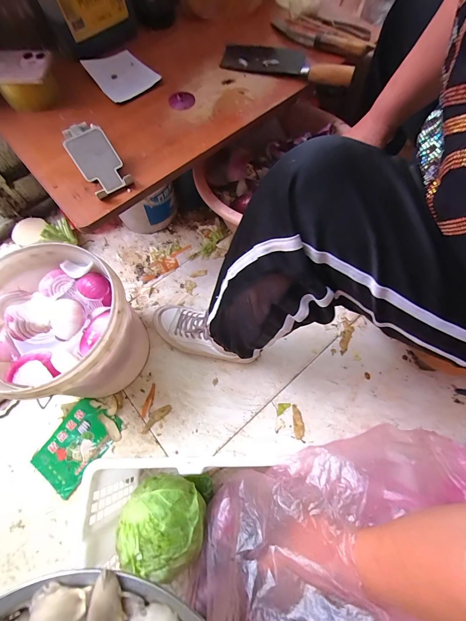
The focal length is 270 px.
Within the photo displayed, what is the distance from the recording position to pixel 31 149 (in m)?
0.470

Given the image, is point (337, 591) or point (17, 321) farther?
point (17, 321)

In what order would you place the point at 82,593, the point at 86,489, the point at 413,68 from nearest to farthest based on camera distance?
the point at 82,593 < the point at 413,68 < the point at 86,489

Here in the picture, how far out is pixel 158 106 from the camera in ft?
1.722

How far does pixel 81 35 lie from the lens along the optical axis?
0.547 m

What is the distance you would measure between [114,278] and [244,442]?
40.4 centimetres

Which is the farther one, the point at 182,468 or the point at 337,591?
the point at 182,468

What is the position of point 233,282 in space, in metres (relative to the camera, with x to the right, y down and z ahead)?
(0.001, -0.033, 0.316)

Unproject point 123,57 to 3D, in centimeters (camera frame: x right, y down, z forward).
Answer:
(-24.2, -56.1, 60.2)

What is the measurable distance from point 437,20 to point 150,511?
0.721 m

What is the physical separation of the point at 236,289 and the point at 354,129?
0.324 metres

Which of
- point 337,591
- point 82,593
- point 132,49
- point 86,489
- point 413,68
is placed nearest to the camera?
point 82,593

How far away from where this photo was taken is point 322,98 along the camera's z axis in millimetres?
816

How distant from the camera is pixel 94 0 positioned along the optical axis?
51.1 centimetres

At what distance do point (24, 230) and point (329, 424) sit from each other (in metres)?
0.920

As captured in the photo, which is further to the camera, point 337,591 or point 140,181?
point 140,181

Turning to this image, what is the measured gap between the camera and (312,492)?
1.123ft

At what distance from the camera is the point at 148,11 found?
62.6cm

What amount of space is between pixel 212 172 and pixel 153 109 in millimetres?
173

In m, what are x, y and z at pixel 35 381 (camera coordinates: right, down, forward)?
(-0.301, 0.108, 0.413)

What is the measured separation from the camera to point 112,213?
0.457 meters

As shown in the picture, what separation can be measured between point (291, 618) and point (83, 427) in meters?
0.473

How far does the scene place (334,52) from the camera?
0.564m
